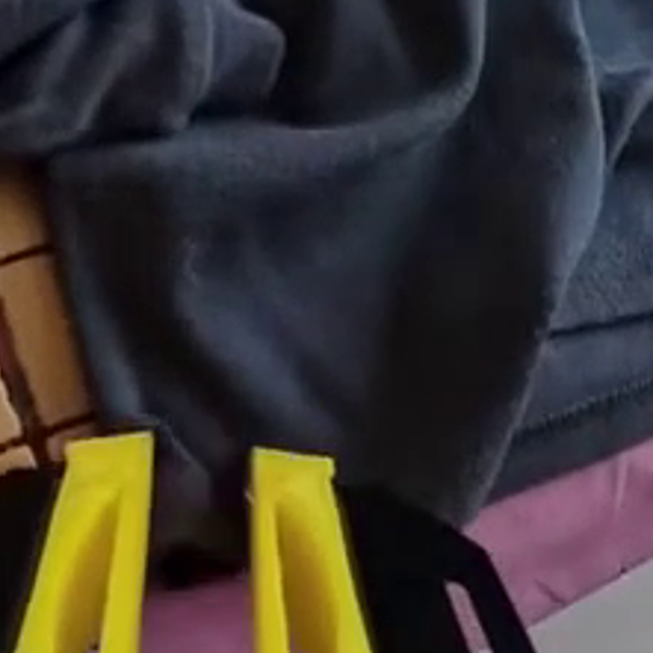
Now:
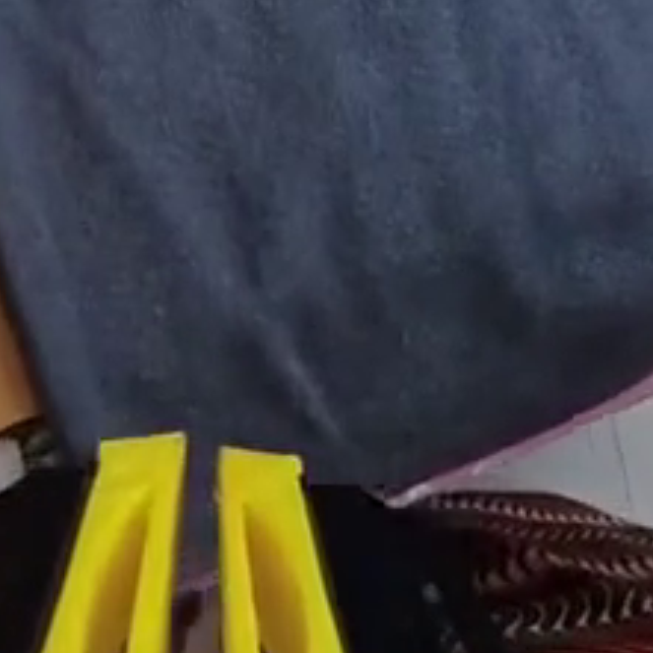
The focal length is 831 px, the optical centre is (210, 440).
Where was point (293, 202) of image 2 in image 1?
hidden
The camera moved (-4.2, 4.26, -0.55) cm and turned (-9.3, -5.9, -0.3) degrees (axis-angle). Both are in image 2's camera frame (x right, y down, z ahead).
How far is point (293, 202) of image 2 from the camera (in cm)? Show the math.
Same point in image 1: hidden, so can't triangulate
Estimated depth ≈ 20.0 cm
